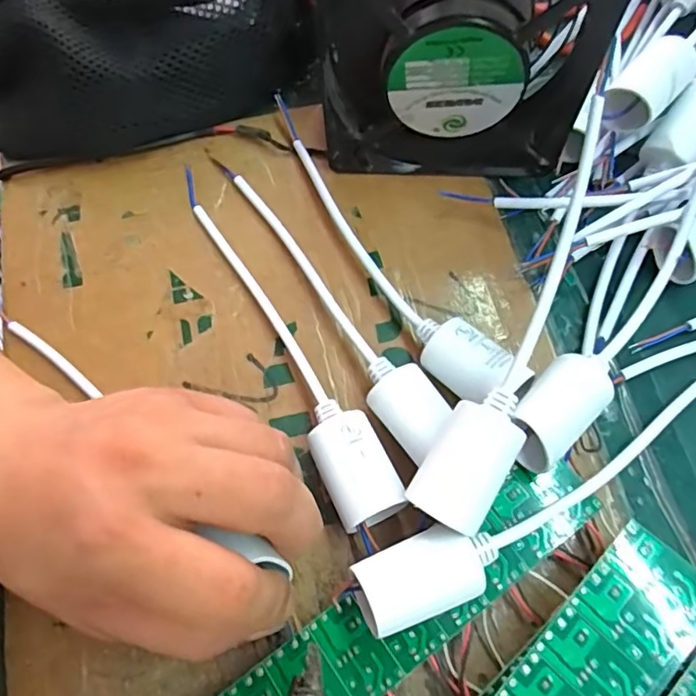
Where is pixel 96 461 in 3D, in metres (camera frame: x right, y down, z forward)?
(-0.078, 0.035, 0.175)

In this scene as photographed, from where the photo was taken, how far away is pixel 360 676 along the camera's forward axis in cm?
20.7

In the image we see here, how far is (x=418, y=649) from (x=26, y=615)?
15.9 cm

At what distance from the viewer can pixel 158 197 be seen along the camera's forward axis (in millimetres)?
306

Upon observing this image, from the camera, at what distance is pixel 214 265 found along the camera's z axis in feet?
0.952

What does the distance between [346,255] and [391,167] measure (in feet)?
0.191

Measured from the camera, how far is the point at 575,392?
223mm

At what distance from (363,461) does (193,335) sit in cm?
11.0

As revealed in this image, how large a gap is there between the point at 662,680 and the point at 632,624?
0.018 meters

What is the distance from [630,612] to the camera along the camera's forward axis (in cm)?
20.0

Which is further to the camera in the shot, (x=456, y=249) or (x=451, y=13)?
(x=456, y=249)

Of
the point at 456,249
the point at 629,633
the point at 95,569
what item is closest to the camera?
the point at 95,569

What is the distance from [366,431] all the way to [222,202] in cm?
15.4

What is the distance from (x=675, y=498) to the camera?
0.803 ft

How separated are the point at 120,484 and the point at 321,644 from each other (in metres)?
0.102

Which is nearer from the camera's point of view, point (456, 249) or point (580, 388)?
point (580, 388)

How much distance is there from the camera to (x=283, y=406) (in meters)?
0.261

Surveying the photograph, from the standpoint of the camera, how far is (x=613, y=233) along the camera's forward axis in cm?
26.1

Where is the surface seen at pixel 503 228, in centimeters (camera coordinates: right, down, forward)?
(8.1, -6.2, 29.1)

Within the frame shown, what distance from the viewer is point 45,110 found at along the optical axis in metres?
0.310

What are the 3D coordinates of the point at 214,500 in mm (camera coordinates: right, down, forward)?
(-41, 47, 172)

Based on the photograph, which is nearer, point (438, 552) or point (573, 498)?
point (438, 552)

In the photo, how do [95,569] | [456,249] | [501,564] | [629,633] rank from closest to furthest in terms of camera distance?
1. [95,569]
2. [629,633]
3. [501,564]
4. [456,249]
